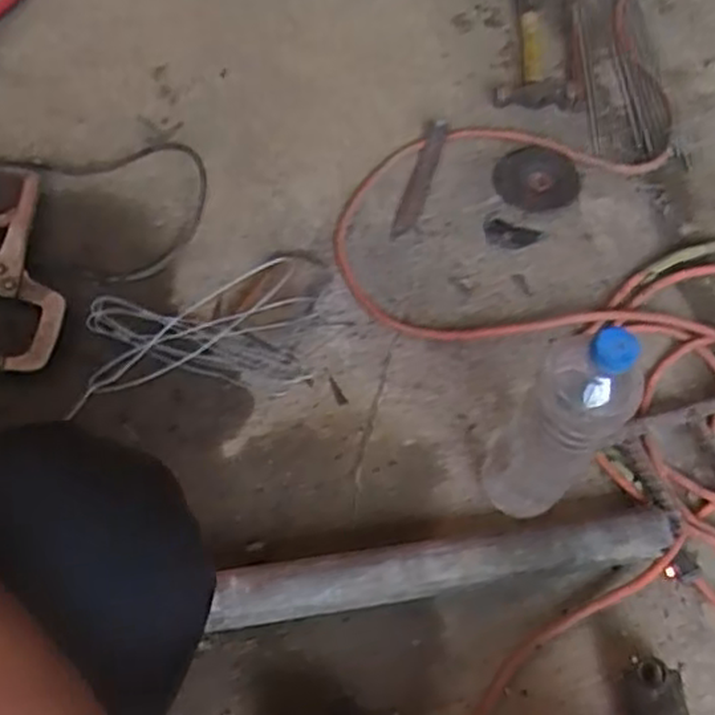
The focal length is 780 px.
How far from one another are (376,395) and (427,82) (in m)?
0.455

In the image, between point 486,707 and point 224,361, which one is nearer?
point 486,707

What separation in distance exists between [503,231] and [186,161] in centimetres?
35.8

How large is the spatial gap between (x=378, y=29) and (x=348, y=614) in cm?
74.3

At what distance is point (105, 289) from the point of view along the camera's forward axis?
812 millimetres

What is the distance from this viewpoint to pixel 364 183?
0.908 m

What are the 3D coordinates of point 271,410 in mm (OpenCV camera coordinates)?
(-85, 53, 770)

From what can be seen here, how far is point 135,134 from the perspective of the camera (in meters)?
0.919

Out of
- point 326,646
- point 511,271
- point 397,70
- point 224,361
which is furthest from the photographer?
point 397,70

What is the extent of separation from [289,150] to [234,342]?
24.9 centimetres

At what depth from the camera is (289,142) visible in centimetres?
89.9

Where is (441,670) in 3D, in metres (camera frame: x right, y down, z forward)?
(0.073, 0.274, 0.673)

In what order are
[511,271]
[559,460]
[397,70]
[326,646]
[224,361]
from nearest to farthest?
[559,460]
[326,646]
[224,361]
[511,271]
[397,70]

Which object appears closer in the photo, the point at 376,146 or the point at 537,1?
the point at 376,146

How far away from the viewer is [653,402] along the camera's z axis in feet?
2.650

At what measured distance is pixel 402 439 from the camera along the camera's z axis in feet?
2.513

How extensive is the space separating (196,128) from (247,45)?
14.4cm

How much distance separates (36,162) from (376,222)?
37.8 cm

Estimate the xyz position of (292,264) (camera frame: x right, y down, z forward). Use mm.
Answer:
(-66, -94, 804)

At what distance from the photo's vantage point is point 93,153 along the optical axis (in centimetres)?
92.6

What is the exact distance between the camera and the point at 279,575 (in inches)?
25.57

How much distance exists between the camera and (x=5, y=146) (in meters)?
0.906

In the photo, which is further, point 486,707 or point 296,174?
point 296,174
